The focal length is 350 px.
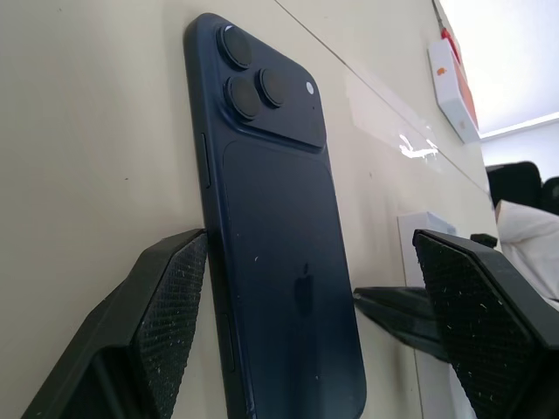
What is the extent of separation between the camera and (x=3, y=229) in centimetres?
7.0

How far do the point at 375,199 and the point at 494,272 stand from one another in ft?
0.520

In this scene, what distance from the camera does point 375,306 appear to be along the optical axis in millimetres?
169

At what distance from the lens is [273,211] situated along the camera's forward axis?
12.1 centimetres

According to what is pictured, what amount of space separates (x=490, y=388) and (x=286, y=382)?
60 millimetres

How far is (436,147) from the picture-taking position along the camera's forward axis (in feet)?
1.288

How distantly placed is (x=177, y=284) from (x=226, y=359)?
0.036 meters

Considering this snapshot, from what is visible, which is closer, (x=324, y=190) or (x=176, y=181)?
(x=176, y=181)

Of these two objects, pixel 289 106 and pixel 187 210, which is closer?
pixel 187 210

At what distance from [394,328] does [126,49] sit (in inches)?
6.26

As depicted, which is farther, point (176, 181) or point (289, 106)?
point (289, 106)

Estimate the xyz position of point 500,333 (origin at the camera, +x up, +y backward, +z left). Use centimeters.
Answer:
(-2.3, -6.3, -4.1)

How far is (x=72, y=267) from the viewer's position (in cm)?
7.7

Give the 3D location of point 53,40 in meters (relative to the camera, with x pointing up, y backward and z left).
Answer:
(0.043, -0.085, 0.056)

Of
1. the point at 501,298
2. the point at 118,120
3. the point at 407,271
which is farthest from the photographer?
the point at 407,271

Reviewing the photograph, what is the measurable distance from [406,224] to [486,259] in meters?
0.174

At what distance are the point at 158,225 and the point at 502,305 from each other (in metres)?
0.083

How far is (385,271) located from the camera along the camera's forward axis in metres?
0.212

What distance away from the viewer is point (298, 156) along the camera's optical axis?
14.4 centimetres

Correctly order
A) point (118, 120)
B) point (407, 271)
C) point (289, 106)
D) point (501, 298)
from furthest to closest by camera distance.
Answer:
point (407, 271) > point (289, 106) > point (118, 120) > point (501, 298)

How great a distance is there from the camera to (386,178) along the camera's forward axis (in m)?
0.248

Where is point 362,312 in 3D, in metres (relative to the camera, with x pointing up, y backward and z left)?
(-0.050, -0.167, -0.041)

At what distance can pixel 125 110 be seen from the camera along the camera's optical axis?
9.5cm
